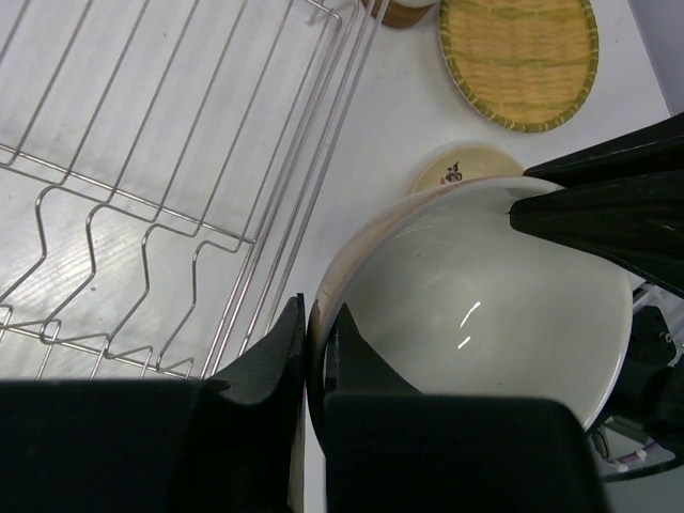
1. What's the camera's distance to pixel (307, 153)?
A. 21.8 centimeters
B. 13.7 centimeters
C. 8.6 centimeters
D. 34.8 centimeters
D
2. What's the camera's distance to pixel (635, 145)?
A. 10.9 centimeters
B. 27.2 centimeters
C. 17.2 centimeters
A
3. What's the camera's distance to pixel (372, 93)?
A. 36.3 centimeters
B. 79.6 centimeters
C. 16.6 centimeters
A
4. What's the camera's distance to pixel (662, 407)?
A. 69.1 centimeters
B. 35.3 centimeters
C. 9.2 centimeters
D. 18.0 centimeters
B
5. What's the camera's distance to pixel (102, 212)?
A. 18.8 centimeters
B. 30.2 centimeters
B
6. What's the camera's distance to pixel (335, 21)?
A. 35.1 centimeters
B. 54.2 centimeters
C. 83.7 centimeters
A
